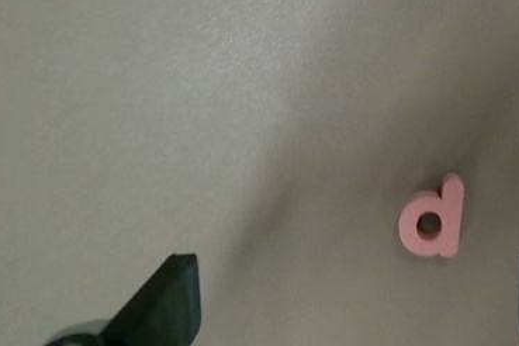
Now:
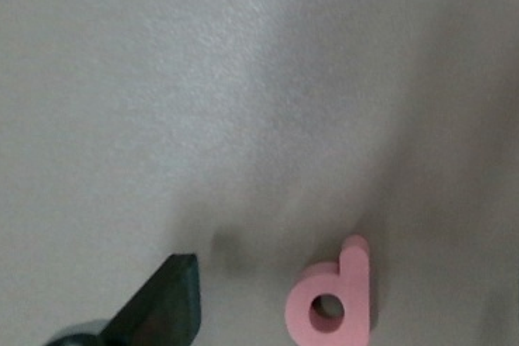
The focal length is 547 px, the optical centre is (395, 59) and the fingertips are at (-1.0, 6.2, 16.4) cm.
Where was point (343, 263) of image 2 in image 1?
[445, 191]
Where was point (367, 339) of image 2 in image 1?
[457, 248]
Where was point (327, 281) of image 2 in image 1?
[432, 202]
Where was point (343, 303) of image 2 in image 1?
[442, 219]
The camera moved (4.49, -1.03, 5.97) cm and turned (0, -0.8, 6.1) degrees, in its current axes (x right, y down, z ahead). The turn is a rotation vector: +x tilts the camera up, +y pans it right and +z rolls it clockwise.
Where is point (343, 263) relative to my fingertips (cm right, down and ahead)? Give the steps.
Same point in image 1: (445, 191)
Lens distortion: small
With the camera's turn undone = (445, 191) rotated by (0, 0.8, -6.1) degrees = (466, 185)
Shift in x = 466 − 343 = 123 px
Pixels from centre = 466 − 395 = 71 px
Depth = (focal length × move right − pixels from centre × move ahead) ÷ shift = (547 × 4.49 − 71 × 5.97) ÷ 123 = (2456.03 − 423.87) ÷ 123 = 2032.16 ÷ 123 = 16.5 cm
Right of the camera = (x − centre x) × depth ÷ focal length = (343 − 395) × 16.5 ÷ 547 = -1.6 cm
Down from the camera = (y − centre y) × depth ÷ focal length = (263 − 59) × 16.5 ÷ 547 = 6.2 cm
From the fingertips = (right, down, depth) − fingertips = (-1.6, 6.2, 16.5) − (-1.0, 6.2, 16.4) = (-0.6, 0.0, 0.1) cm
Between the fingers? yes
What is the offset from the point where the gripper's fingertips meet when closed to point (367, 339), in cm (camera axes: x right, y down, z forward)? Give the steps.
Same point in image 1: (457, 248)
Lens distortion: small
With the camera's turn undone = (457, 248) rotated by (0, 0.8, -6.1) degrees = (485, 240)
Shift in x = 485 − 367 = 118 px
Pixels from centre = 485 − 395 = 90 px
Depth = (focal length × move right − pixels from centre × move ahead) ÷ shift = (547 × 4.49 − 90 × 5.97) ÷ 118 = (2456.03 − 537.3) ÷ 118 = 1918.73 ÷ 118 = 16.3 cm
Right of the camera = (x − centre x) × depth ÷ focal length = (367 − 395) × 16.3 ÷ 547 = -0.8 cm
Down from the camera = (y − centre y) × depth ÷ focal length = (339 − 59) × 16.3 ÷ 547 = 8.3 cm
From the fingertips = (right, down, depth) − fingertips = (-0.8, 8.3, 16.3) − (-1.0, 6.2, 16.4) = (0.2, 2.1, -0.1) cm
Between the fingers? no
